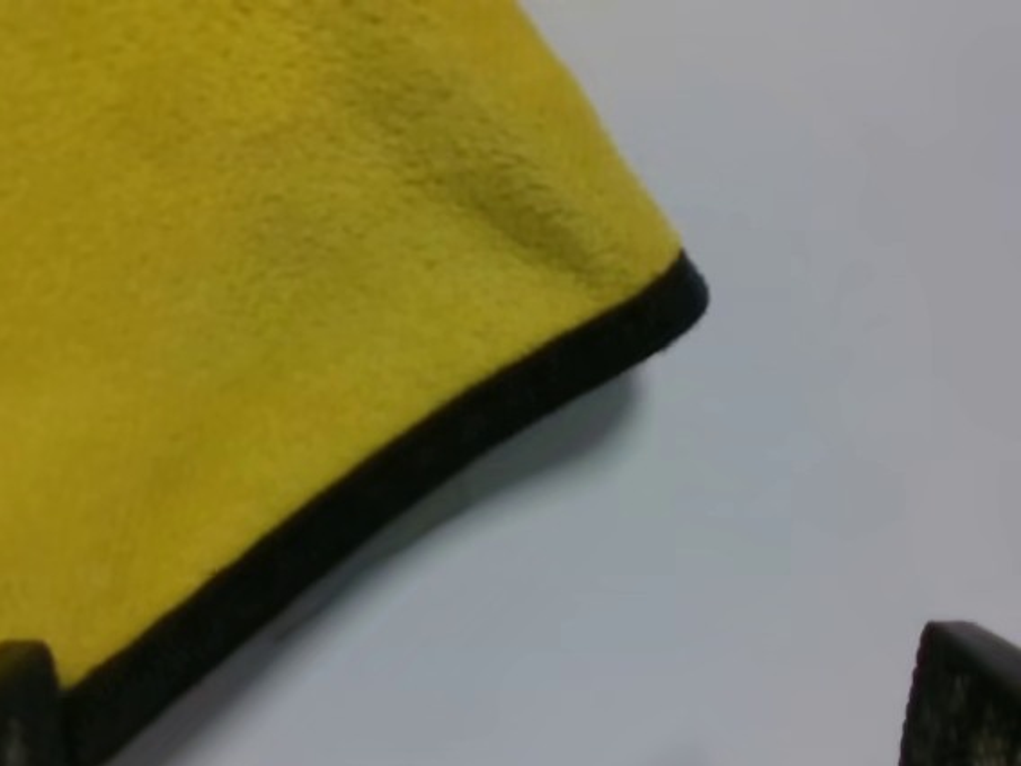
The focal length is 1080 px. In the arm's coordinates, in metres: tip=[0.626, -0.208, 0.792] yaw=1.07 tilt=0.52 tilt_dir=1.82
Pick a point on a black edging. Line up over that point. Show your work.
Black edging: at (135, 684)
Going straight down, the gripper lands at: (340, 621)
Offset right in the picture ≈ -0.033 m
Offset up in the picture ≈ -0.002 m
Picture right, in the arm's axes = (cos(yaw), sin(yaw)) = (cos(1.07), sin(1.07)) = (0.480, 0.877)
Picture up, in the arm's axes = (-sin(yaw), cos(yaw)) = (-0.877, 0.480)
Move = offset right × picture right + offset up × picture up = -0.033 × (0.480, 0.877) + (-0.002) × (-0.877, 0.480) = (-0.014, -0.030) m
New position = tip + move = (0.626, -0.208) + (-0.014, -0.030) = (0.612, -0.238) m
Length of the move = √((-0.014)² + (-0.030)²) = 0.033 m
Already lined up (within 0.02 m)? 0.033 ≥ 0.02, so no
